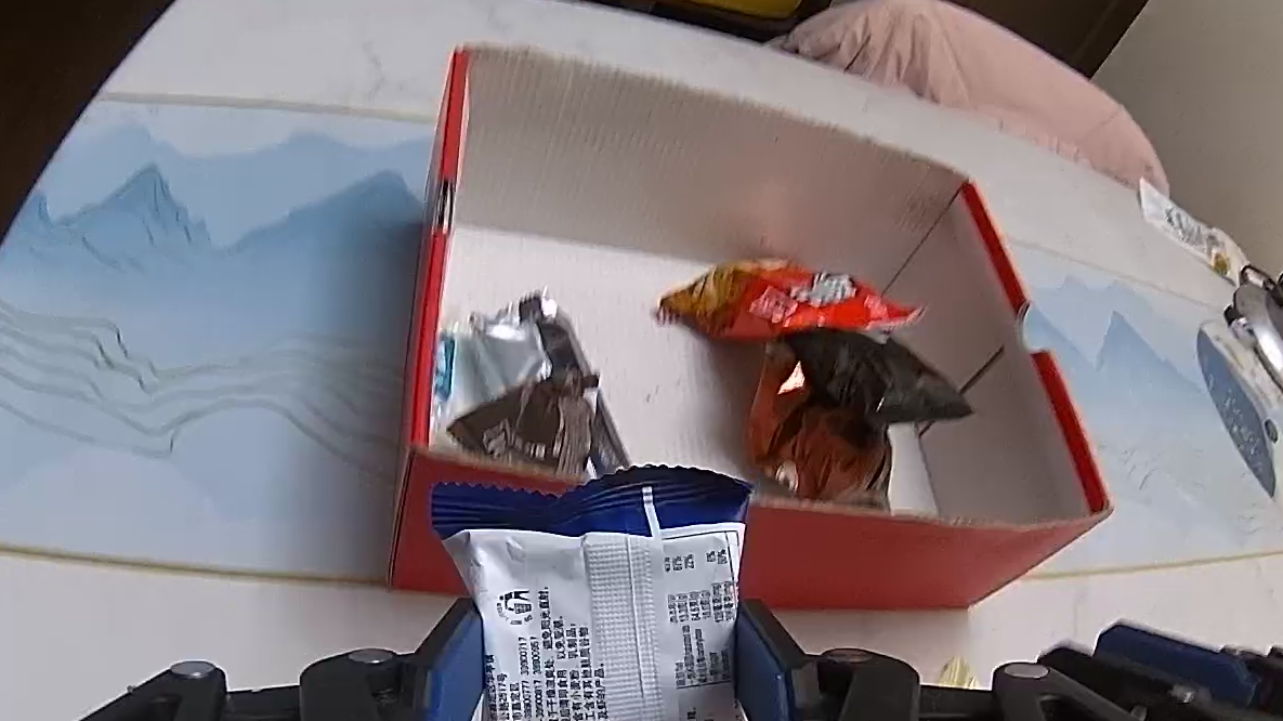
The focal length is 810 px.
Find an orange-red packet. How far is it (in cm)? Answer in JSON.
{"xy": [782, 299], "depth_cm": 36.4}
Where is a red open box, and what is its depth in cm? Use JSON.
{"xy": [872, 560], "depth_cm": 28.8}
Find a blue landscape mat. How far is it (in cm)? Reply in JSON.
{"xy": [186, 310], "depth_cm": 33.8}
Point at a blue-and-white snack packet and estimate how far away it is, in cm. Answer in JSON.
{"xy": [609, 656], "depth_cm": 14.3}
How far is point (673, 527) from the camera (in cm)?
14.9
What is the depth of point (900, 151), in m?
0.39
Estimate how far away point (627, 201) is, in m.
0.41
